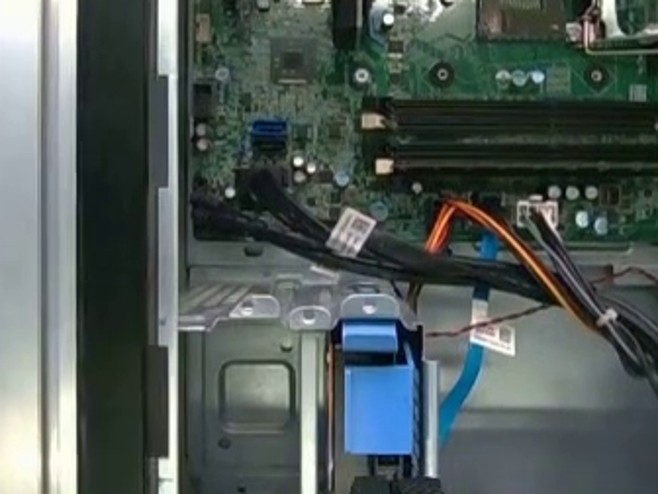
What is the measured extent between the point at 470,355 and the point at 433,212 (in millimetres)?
76

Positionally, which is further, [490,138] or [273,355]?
[273,355]

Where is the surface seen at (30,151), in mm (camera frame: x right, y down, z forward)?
(-150, -48, 390)

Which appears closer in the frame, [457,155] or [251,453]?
[457,155]

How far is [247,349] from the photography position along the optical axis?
1.283ft

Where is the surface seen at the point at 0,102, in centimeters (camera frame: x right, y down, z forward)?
(-16.5, -7.3, 38.9)

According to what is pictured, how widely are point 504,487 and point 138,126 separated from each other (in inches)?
11.03

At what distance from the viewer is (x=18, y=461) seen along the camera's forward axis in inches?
15.51

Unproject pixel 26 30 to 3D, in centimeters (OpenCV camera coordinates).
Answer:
(-15.3, -10.9, 38.8)

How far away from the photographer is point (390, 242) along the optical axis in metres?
0.305

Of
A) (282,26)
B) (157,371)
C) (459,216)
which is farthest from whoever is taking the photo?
(282,26)

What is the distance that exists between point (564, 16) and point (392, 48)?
0.278ft

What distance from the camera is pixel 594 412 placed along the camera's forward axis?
1.303ft

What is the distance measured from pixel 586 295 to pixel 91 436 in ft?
0.666

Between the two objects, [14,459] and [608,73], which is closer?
[608,73]

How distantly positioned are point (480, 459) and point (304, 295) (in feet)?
0.603

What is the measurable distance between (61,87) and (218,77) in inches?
3.34

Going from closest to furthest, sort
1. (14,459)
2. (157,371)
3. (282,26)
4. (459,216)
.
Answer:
(157,371) → (459,216) → (282,26) → (14,459)

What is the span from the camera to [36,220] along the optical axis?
1.282 feet

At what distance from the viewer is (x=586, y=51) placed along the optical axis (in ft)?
1.202

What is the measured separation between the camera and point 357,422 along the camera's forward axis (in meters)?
0.234

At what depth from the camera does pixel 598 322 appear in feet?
1.045

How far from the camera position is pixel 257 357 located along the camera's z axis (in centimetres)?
39.2
